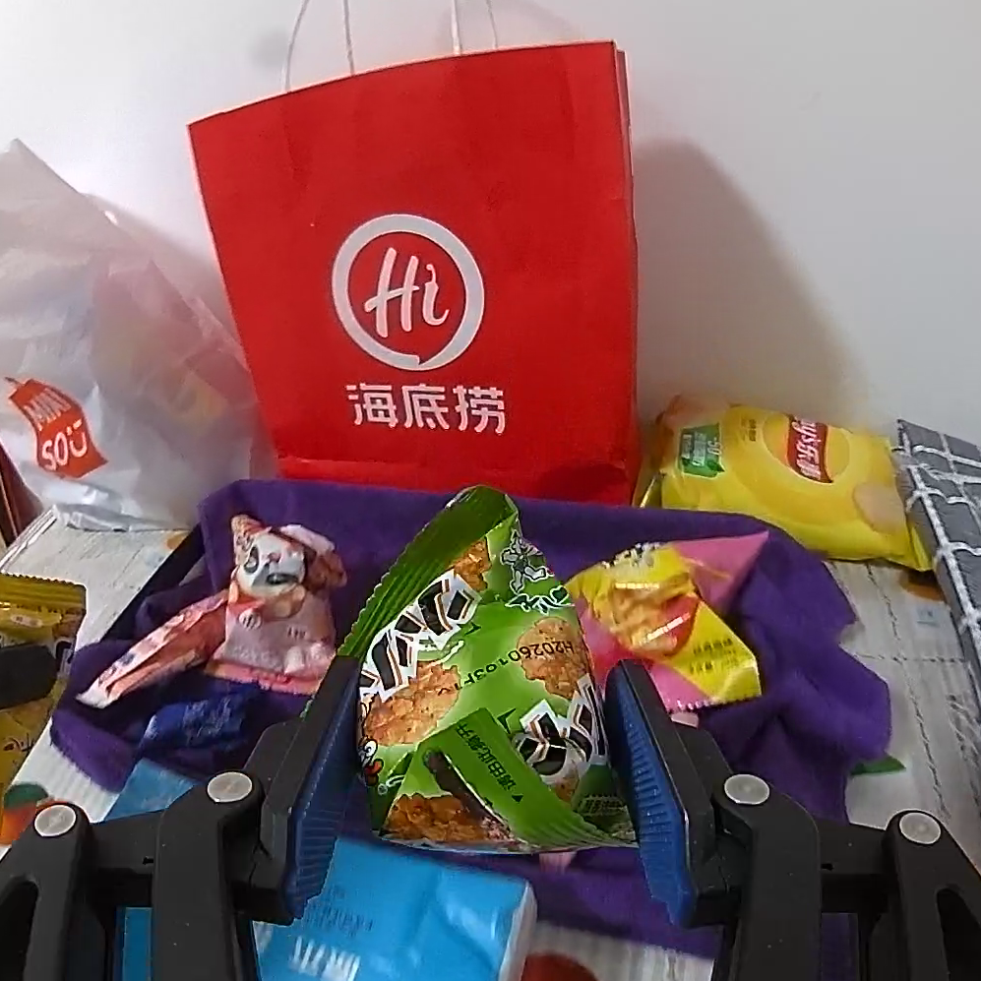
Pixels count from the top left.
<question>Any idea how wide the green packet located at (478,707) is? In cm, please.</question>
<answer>about 4.2 cm</answer>
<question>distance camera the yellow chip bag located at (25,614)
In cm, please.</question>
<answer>about 15.1 cm</answer>
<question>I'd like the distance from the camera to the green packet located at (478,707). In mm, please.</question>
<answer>about 93 mm</answer>
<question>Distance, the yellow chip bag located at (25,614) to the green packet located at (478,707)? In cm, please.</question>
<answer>about 15.9 cm</answer>
